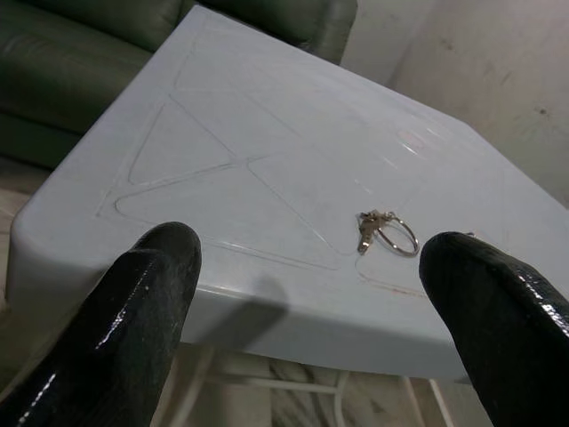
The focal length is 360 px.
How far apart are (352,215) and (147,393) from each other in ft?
0.722

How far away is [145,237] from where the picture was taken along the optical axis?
0.086m

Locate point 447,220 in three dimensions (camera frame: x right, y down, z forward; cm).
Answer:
(15.2, 0.9, 35.3)

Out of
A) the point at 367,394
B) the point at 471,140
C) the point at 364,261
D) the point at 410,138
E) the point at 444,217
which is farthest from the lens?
the point at 367,394

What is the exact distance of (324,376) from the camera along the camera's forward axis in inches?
40.47

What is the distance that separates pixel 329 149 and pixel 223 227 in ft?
0.692

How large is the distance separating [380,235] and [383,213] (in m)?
0.034

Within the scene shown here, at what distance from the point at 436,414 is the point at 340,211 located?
3.393 feet

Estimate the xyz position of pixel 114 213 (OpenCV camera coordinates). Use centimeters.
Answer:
(-8.3, 0.1, 16.7)

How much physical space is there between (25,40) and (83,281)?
111.2 cm

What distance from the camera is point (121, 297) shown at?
64 mm

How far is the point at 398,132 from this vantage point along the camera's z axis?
0.578 metres

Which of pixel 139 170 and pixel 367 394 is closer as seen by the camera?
pixel 139 170

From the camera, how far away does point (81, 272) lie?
0.447 feet

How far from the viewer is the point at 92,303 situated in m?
0.062

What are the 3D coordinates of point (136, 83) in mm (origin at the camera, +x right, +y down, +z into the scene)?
(-132, -109, 304)

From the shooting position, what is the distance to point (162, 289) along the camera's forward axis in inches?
2.87

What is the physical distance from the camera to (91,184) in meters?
0.177

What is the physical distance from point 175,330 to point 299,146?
0.931 feet

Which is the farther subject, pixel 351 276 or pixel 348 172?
pixel 348 172

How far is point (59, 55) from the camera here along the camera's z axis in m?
0.955

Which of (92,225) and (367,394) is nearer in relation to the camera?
(92,225)

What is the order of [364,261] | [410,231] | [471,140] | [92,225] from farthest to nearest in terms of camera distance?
[471,140] > [410,231] > [364,261] > [92,225]
